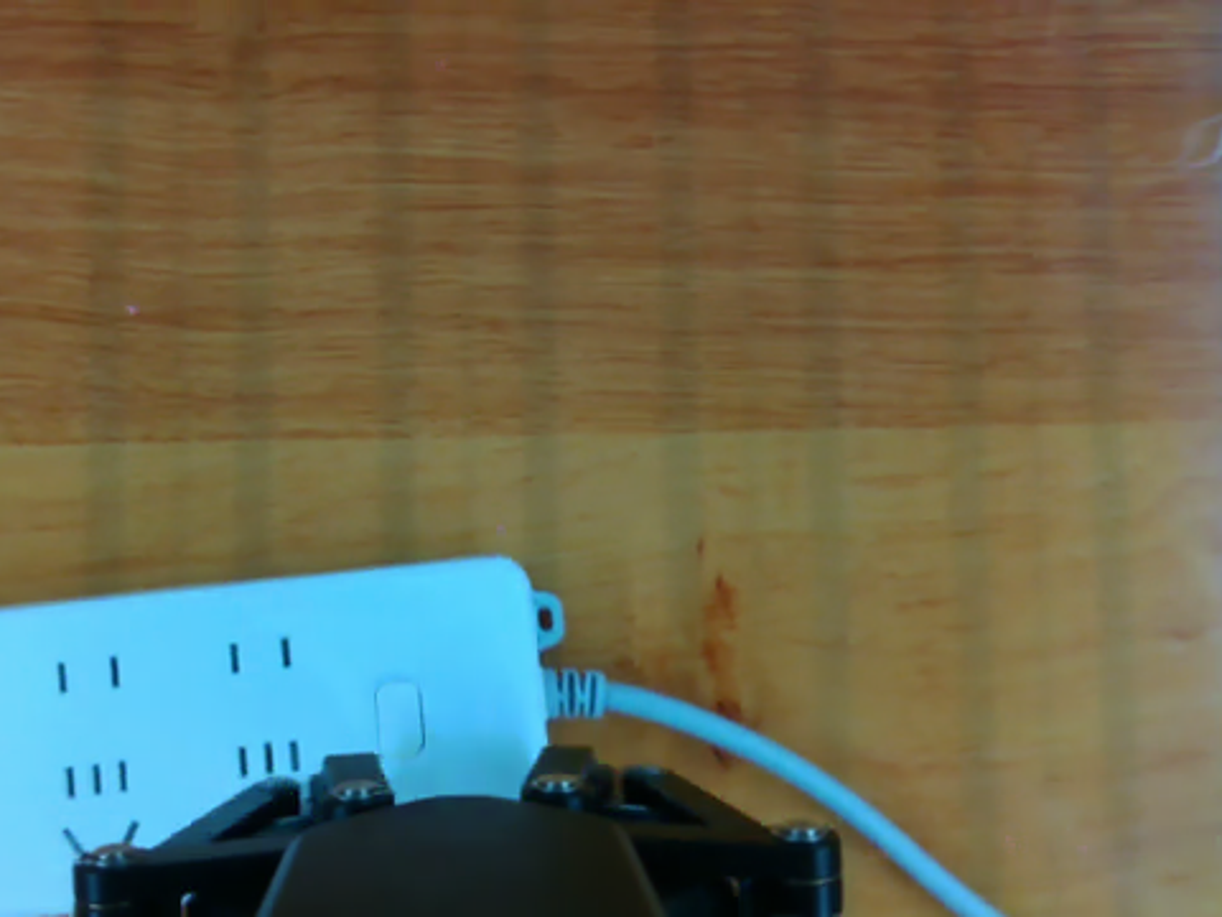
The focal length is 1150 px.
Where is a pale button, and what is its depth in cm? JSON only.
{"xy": [395, 722], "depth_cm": 28.8}
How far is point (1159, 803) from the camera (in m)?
0.321
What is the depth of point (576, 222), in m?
0.325
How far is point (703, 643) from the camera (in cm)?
31.9
